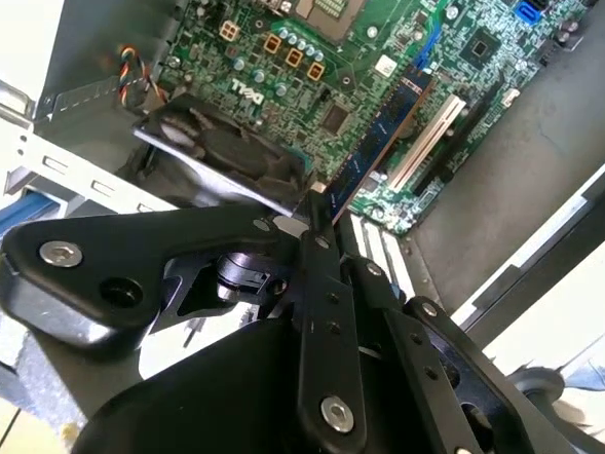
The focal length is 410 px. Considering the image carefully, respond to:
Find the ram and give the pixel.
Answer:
(374, 142)

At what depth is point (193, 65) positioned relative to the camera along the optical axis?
1.013ft

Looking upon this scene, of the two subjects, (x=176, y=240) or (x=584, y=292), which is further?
(x=584, y=292)

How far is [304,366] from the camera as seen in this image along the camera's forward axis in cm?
6.8

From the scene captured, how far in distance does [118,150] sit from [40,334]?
0.555 ft

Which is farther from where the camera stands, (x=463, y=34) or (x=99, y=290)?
(x=463, y=34)

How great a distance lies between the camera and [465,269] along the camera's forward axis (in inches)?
10.94

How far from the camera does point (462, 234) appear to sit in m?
0.298

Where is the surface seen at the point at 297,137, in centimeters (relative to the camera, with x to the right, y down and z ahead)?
(-0.4, -7.3, 33.2)

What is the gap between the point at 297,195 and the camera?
0.745 feet

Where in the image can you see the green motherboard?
(286, 49)

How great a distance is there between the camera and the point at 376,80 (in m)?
0.310

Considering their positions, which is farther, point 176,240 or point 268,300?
point 268,300

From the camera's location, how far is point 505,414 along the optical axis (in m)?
0.087

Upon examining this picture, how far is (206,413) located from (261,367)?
1.5 cm

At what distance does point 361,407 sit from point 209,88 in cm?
29.8

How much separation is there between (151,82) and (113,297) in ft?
0.803

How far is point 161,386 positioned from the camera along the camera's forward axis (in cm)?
6.2

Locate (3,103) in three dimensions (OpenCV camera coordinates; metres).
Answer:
(-0.134, -0.056, 0.183)
